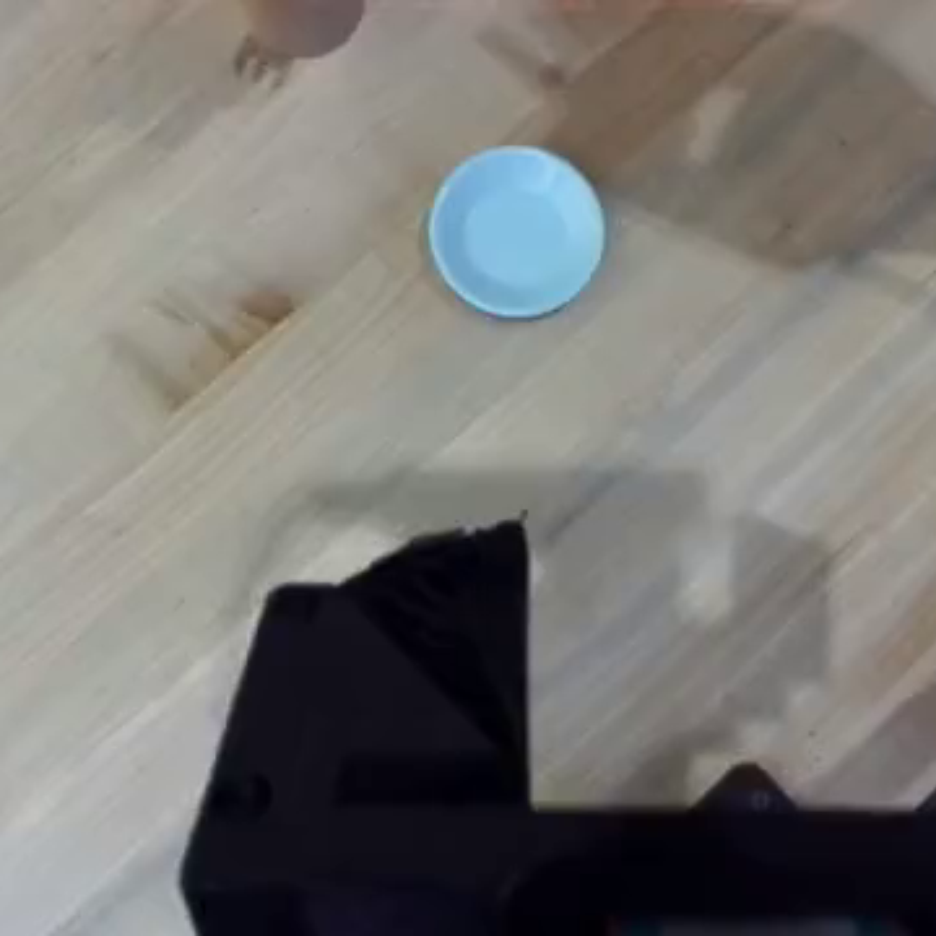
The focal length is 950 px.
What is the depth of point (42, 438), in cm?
41.8
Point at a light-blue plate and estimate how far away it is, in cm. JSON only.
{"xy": [518, 230], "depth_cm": 43.5}
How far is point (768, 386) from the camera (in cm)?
44.3
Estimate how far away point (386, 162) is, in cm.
43.7
